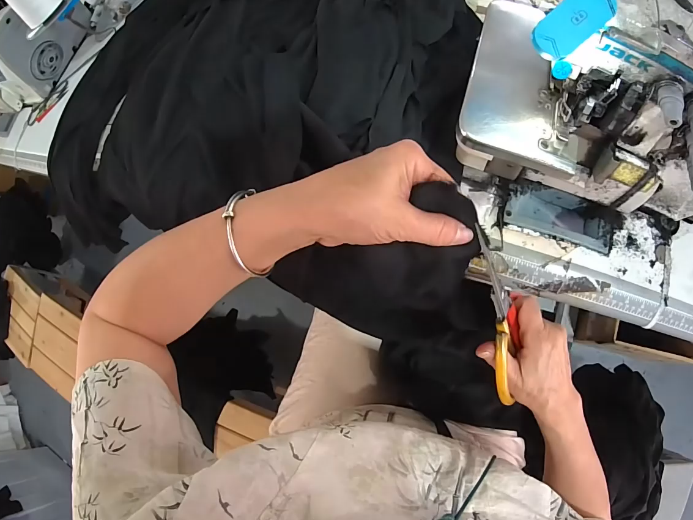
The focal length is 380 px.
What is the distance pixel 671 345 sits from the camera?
662mm

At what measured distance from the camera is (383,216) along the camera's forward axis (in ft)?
0.731

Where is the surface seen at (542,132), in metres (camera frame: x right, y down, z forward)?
(0.175, -0.121, 0.295)

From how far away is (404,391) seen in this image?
0.511 metres

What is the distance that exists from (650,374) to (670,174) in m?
1.152

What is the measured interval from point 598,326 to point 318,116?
2.850 ft

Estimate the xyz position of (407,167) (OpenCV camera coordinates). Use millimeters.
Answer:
(37, -58, 229)

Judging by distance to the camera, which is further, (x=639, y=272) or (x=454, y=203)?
(x=639, y=272)

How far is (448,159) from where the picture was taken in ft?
1.301

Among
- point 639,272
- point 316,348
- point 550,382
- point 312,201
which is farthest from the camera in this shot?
point 316,348

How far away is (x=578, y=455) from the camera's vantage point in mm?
285

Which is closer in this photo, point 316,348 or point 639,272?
point 639,272

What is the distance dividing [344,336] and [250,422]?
30.0 centimetres

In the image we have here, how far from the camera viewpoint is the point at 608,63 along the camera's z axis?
0.210 meters

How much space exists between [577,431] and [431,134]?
35.5cm

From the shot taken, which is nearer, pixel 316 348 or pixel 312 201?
pixel 312 201

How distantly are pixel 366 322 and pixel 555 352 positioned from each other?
11.26 inches

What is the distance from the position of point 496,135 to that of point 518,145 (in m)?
0.023

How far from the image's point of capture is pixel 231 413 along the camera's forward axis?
0.666 meters

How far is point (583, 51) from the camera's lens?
0.707 feet

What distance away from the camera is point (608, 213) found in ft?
1.181

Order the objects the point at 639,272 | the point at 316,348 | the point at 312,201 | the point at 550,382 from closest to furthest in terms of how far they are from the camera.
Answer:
the point at 312,201, the point at 550,382, the point at 639,272, the point at 316,348

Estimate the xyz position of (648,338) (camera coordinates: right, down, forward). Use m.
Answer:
(0.735, 0.186, 0.685)
